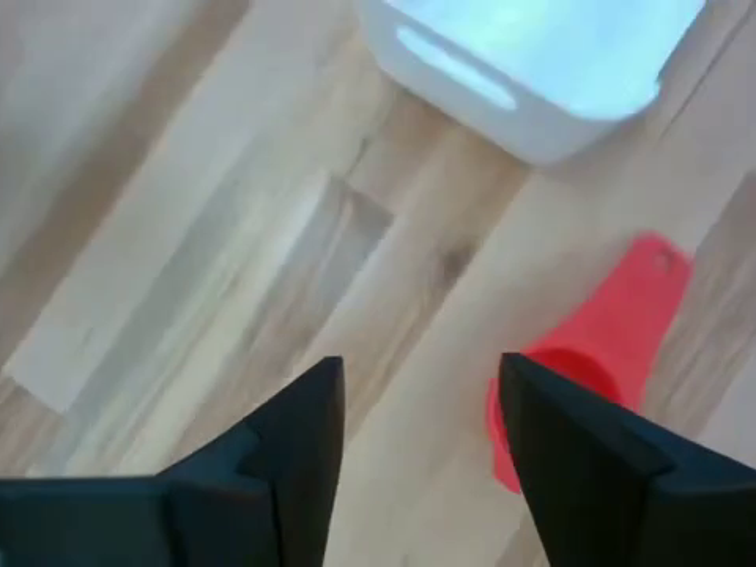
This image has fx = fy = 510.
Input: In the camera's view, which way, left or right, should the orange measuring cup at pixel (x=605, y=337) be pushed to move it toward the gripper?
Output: left
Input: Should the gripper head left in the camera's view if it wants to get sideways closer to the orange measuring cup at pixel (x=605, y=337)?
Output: no
